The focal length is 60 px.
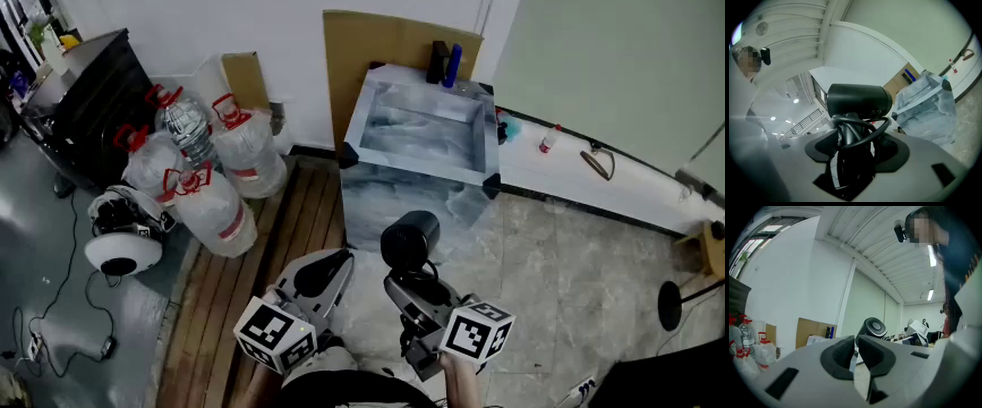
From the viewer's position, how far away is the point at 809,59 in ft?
3.833

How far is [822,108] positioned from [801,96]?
6.989ft

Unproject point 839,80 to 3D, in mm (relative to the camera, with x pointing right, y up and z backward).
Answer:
(-405, 478, -1472)

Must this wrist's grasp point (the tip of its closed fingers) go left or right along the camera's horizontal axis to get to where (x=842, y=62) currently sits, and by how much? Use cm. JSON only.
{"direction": "left", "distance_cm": 27.4}

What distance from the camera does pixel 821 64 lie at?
1.406 metres

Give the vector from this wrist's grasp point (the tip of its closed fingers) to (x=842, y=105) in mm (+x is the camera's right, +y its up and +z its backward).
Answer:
(-17, 41, -1)

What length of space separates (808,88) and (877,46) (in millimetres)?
5027

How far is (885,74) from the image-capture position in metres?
0.785

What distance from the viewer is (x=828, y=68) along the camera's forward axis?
4.799 feet

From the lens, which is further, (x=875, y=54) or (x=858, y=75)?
(x=858, y=75)

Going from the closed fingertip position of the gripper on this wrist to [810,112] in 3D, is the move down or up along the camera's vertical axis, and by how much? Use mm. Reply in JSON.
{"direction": "down", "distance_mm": 1155}

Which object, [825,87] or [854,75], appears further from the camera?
[825,87]

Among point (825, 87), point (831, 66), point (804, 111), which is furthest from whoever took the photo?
point (804, 111)

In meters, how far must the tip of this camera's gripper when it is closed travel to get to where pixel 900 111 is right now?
0.487

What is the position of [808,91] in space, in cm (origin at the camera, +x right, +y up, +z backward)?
(-365.7, 65.0, -397.2)

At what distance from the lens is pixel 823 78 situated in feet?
6.229

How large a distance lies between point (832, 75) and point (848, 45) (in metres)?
0.935

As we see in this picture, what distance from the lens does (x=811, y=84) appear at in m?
3.592

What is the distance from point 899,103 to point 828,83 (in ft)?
6.511

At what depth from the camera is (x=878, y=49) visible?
64.7 cm

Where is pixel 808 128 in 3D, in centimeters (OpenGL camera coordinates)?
(-405.9, -248.2, -402.4)

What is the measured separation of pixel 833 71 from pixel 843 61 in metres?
0.480

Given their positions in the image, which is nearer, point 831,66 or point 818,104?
point 831,66

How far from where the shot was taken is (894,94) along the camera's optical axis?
82.3 centimetres

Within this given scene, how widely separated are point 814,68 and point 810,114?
16.260ft

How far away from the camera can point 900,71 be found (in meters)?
0.625

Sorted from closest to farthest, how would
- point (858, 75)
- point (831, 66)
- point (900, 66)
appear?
point (900, 66) → point (858, 75) → point (831, 66)
